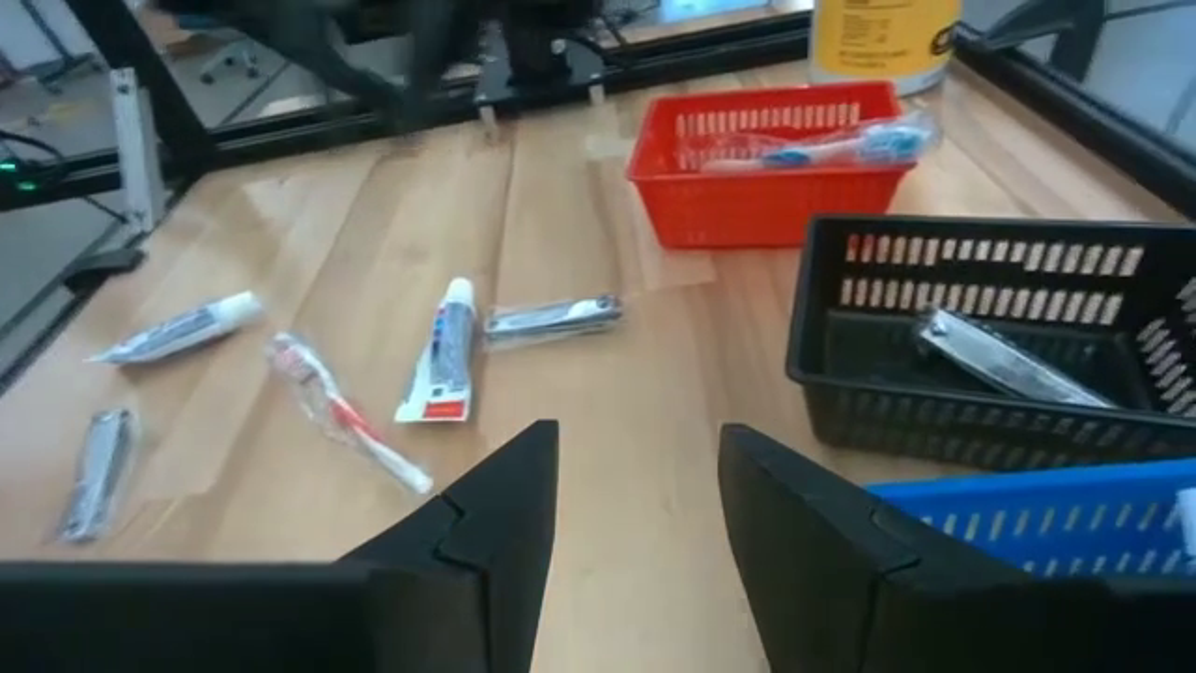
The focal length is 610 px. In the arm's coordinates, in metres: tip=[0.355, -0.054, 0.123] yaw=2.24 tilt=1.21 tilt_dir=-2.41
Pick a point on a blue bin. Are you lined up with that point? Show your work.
Blue bin: at (1077, 520)
Spot straight below the gripper: below the image
Offset right in the image ≈ 0.119 m
Offset up in the image ≈ 0.030 m
Image right, in the arm's axes = (cos(yaw), sin(yaw)) = (cos(2.24), sin(2.24)) = (-0.620, 0.784)
Image up, in the arm's axes = (-sin(yaw), cos(yaw)) = (-0.784, -0.620)
Move = offset right × image right + offset up × image up = 0.119 × (-0.620, 0.784) + 0.030 × (-0.784, -0.620) = (-0.097, 0.075) m
Target = tip + move = (0.355, -0.054) + (-0.097, 0.075) = (0.258, 0.021) m
Distance to move = √((-0.097)² + 0.075²) = 0.123 m
Lined up (within 0.02 m)? 0.123 ≥ 0.02, so no
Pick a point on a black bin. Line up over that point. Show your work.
Black bin: at (1077, 286)
Spot straight below the gripper: below the image
Offset right in the image ≈ 0.190 m
Offset up in the image ≈ 0.150 m
Image right, in the arm's axes = (cos(yaw), sin(yaw)) = (cos(2.24), sin(2.24)) = (-0.620, 0.784)
Image up, in the arm's axes = (-sin(yaw), cos(yaw)) = (-0.784, -0.620)
Move = offset right × image right + offset up × image up = 0.190 × (-0.620, 0.784) + 0.150 × (-0.784, -0.620) = (-0.235, 0.056) m
Target = tip + move = (0.355, -0.054) + (-0.235, 0.056) = (0.120, 0.002) m
Distance to move = √((-0.235)² + 0.056²) = 0.242 m
Already lined up (within 0.02 m)? 0.242 ≥ 0.02, so no
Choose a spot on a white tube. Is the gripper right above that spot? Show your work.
White tube: at (217, 318)
Spot straight below the gripper: below the image
Offset right in the image ≈ -0.273 m
Offset up in the image ≈ 0.227 m
Image right, in the arm's axes = (cos(yaw), sin(yaw)) = (cos(2.24), sin(2.24)) = (-0.620, 0.784)
Image up, in the arm's axes = (-sin(yaw), cos(yaw)) = (-0.784, -0.620)
Move = offset right × image right + offset up × image up = -0.273 × (-0.620, 0.784) + 0.227 × (-0.784, -0.620) = (-0.009, -0.355) m
Target = tip + move = (0.355, -0.054) + (-0.009, -0.355) = (0.346, -0.409) m
Distance to move = √((-0.009)² + (-0.355)²) = 0.355 m
Lined up (within 0.02 m)? 0.355 ≥ 0.02, so no
